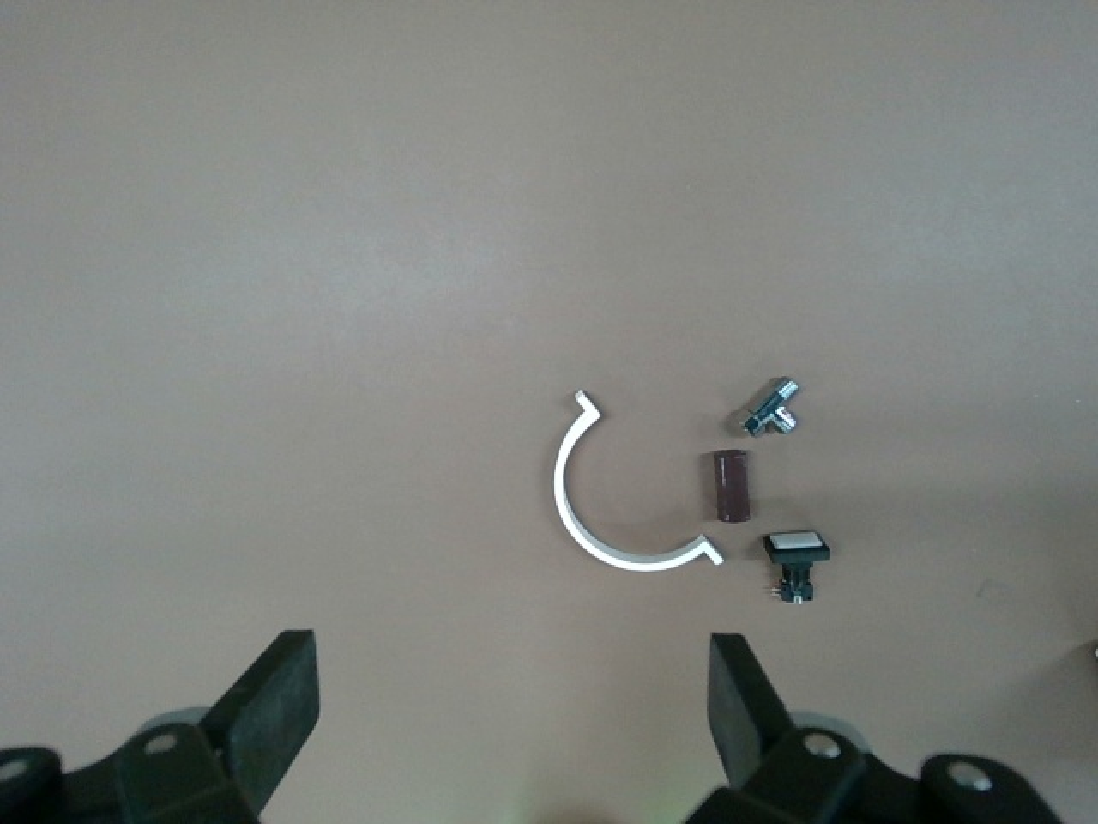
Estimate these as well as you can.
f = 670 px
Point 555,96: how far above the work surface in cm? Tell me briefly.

It's 0 centimeters up.

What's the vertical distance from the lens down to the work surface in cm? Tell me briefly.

The camera is at 61 centimeters.

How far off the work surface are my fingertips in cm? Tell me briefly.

I'd estimate 45 centimeters.

